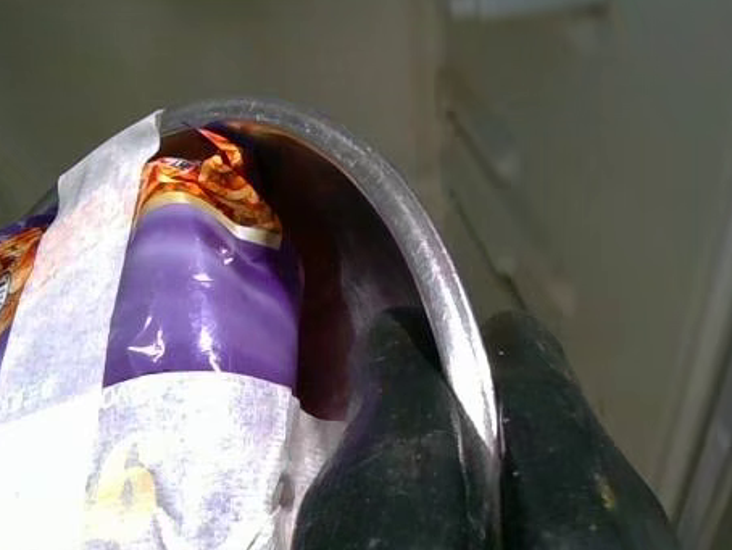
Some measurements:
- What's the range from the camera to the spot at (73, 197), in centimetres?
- The depth is 13.9 centimetres.
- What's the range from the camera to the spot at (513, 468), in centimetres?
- The depth is 6.3 centimetres.
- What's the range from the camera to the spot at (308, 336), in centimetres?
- The depth is 13.0 centimetres.
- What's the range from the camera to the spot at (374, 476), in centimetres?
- The depth is 6.0 centimetres.
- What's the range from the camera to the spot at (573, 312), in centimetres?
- The depth is 29.0 centimetres.
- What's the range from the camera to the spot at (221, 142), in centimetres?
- The depth is 12.5 centimetres.
